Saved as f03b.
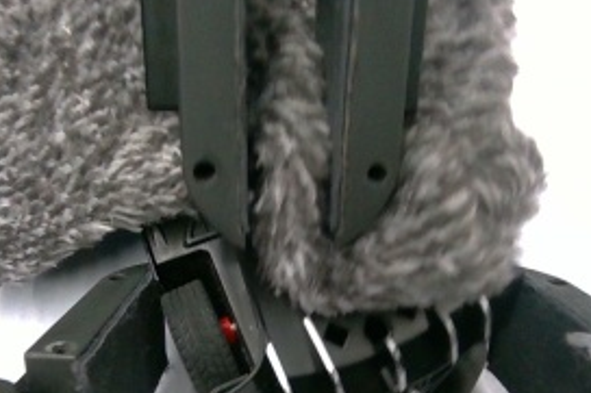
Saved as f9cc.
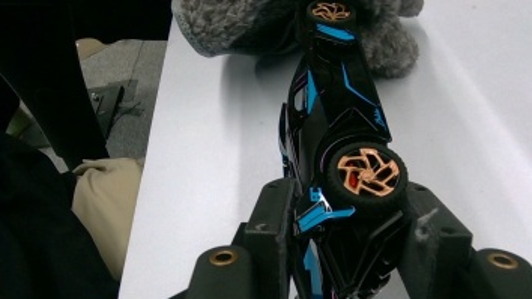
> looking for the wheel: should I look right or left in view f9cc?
Right
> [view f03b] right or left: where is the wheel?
Left
